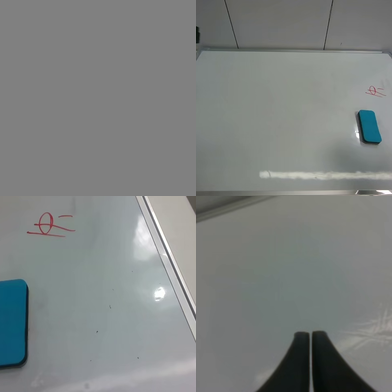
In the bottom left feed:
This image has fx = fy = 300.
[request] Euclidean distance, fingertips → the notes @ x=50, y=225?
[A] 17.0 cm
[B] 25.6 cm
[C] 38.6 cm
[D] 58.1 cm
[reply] C
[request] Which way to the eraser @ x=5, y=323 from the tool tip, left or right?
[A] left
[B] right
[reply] A
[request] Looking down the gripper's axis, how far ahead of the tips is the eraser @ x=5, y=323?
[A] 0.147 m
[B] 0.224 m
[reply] B
